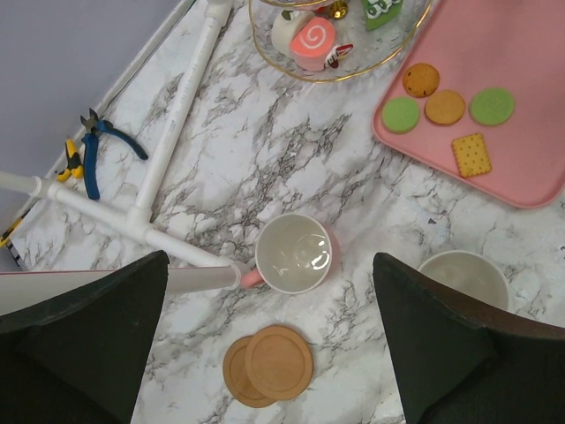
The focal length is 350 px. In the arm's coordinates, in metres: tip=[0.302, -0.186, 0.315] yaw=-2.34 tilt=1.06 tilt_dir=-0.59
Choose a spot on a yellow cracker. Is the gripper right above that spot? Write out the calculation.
Yellow cracker: at (470, 147)
Where the gripper would land: (352, 268)
Gap right in the picture ≈ 0.141 m
Gap up in the picture ≈ 0.135 m
Picture right, in the arm's axes = (cos(yaw), sin(yaw)) = (cos(-2.34), sin(-2.34)) = (-0.696, -0.718)
Picture up, in the arm's axes = (-sin(yaw), cos(yaw)) = (0.718, -0.696)
Move = gap right × picture right + gap up × picture up = 0.141 × (-0.696, -0.718) + 0.135 × (0.718, -0.696) = (-0.001, -0.195) m
New position = tip + move = (0.302, -0.186) + (-0.001, -0.195) = (0.301, -0.381) m
Distance to move = √((-0.001)² + (-0.195)²) = 0.195 m
Lined up (within 0.02 m)? 0.195 ≥ 0.02, so no
